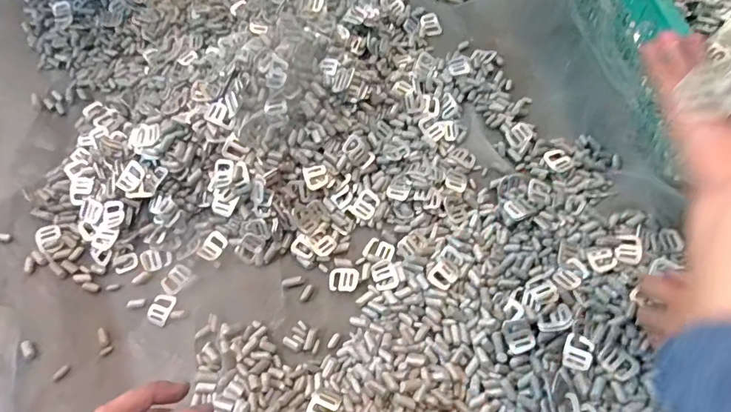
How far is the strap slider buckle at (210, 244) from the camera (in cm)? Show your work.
Endpoints: (221, 233), (204, 259)
Actual span ≈ 3.6 cm
Span in the image = √((221 − 204)² + (259 − 233)²) = 31 px
Focal length ≈ 450 px
Depth = focal length × actual span / span in the image = 450 × 3.6 / 31 = 52.3 cm
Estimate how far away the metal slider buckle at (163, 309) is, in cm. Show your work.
Endpoints: (168, 294), (152, 324)
Actual span ≈ 3.6 cm
Span in the image = √((168 − 152)² + (324 − 294)²) = 34 px
Depth = focal length × actual span / span in the image = 450 × 3.6 / 34 = 47.6 cm
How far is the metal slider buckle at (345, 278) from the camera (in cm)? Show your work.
Endpoints: (328, 280), (359, 280)
Actual span ≈ 3.5 cm
Span in the image = 359 − 328 = 31 px
Depth = focal length × actual span / span in the image = 450 × 3.5 / 31 = 50.8 cm
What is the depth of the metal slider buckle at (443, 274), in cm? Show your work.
Endpoints: (432, 266), (452, 284)
Actual span ≈ 3.0 cm
Span in the image = √((452 − 432)² + (284 − 266)²) = 27 px
Depth = focal length × actual span / span in the image = 450 × 3.0 / 27 = 50.0 cm
